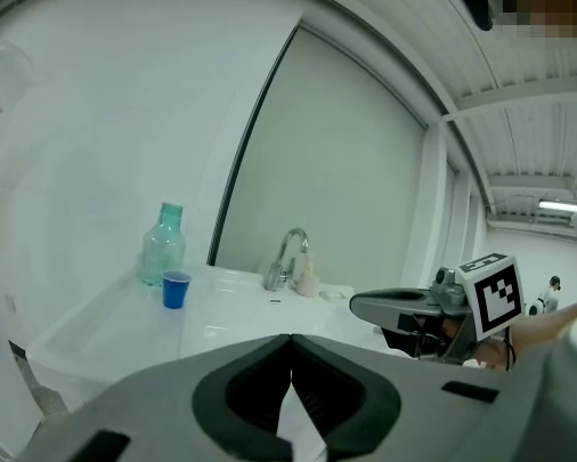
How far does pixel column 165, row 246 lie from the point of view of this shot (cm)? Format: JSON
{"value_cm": 42.1}
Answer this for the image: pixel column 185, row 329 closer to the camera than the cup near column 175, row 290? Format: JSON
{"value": true}
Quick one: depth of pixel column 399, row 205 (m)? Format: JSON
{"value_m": 1.269}
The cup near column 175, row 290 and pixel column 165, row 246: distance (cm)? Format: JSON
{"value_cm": 14.8}
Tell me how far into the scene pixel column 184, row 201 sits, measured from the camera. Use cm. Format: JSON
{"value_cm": 56.3}
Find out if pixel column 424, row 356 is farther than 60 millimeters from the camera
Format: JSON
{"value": true}
